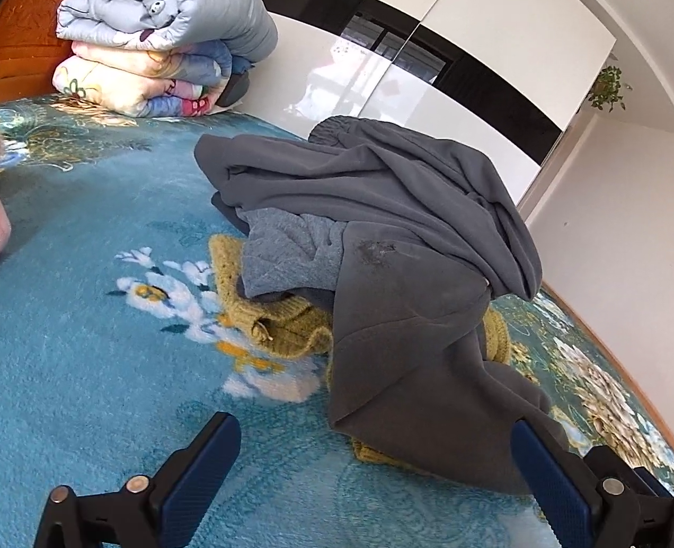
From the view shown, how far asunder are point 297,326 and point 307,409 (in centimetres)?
6.3

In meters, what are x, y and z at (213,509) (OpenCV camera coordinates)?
(-0.054, 0.093, 0.102)

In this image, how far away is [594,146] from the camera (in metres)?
2.34

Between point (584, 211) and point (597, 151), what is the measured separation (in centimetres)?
73.1

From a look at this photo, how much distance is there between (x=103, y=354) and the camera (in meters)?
0.14

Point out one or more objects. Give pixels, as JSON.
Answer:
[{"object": "bed", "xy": [76, 370]}]

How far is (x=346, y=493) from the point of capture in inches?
5.25

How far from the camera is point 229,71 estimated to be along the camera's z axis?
0.91 meters

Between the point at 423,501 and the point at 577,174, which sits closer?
the point at 423,501

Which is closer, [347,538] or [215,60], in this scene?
[347,538]

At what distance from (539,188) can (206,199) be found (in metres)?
3.53

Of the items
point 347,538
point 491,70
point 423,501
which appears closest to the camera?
point 347,538

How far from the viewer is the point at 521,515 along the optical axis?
0.15 m

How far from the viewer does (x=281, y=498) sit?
11.9 cm

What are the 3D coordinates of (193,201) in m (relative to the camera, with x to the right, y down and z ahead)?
(-0.171, -0.089, 0.356)

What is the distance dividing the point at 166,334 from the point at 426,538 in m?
0.19

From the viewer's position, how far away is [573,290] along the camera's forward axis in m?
2.18

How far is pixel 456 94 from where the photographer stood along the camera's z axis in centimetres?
143.7
